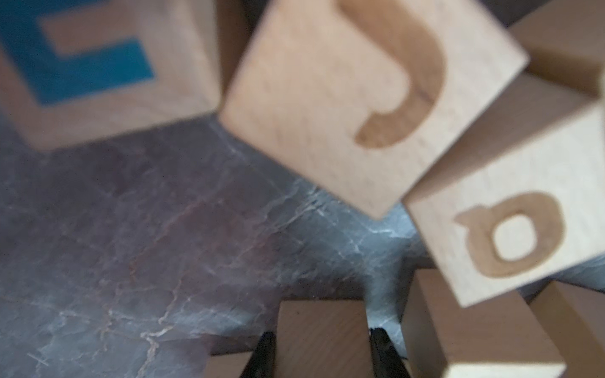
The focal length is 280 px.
Tell me the distance between the camera and point (x=90, y=9). [millimetres] Use a full sentence.
Answer: The camera sees point (x=90, y=9) at a depth of 33mm.
Checking: how far is point (x=598, y=263) from my camera right now in millimetres? Use a full sentence.
Answer: The scene depth at point (x=598, y=263) is 88mm.
What is the distance between the camera and point (x=510, y=231) in millimetres? Use a full sentence.
Answer: From the lens, point (x=510, y=231) is about 46mm away.
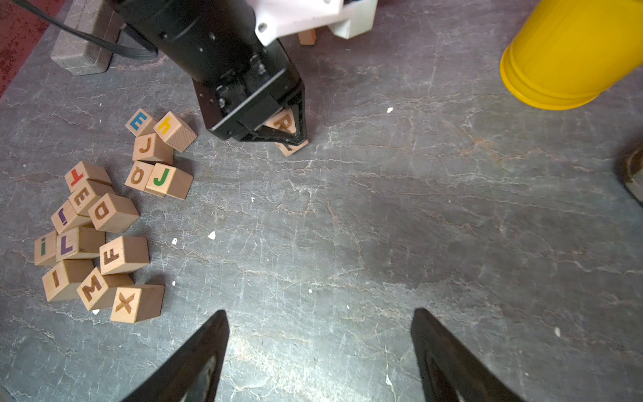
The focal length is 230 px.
Tell me the distance between the camera and point (x=569, y=89). [millimetres] Use a full sentence.
Answer: The camera sees point (x=569, y=89) at a depth of 199mm.
Checking: how far is point (x=512, y=333) from my camera right now in millimetres? Use a full sentence.
Answer: The scene depth at point (x=512, y=333) is 185mm.
What is the distance between the camera and point (x=504, y=307) in millimetres? Use a full sentence.
Answer: From the lens, point (x=504, y=307) is about 190mm away.
